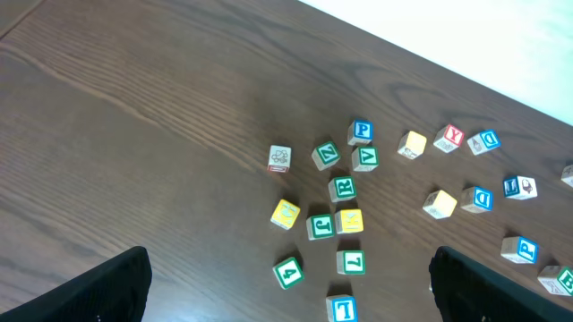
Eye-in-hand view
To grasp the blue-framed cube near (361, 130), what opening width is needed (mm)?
approximately 37mm
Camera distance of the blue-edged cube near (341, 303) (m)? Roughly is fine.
approximately 0.37m
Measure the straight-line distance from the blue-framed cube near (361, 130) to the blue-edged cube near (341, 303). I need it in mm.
approximately 249mm
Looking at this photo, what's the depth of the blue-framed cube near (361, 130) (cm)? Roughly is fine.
approximately 45cm
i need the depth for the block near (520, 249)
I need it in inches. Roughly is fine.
approximately 17in
